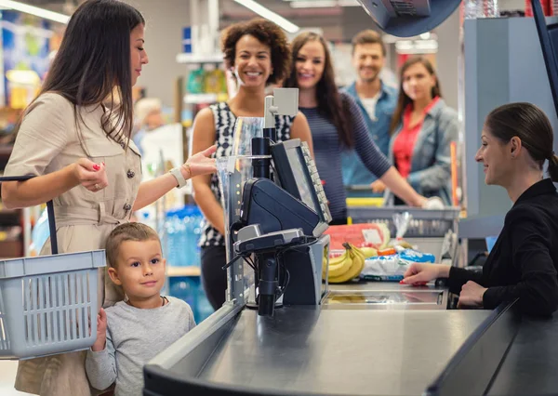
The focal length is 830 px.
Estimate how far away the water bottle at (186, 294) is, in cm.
636.7
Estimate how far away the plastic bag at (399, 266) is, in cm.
321.9
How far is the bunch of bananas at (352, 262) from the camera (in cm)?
312.7
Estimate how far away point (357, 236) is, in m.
3.69
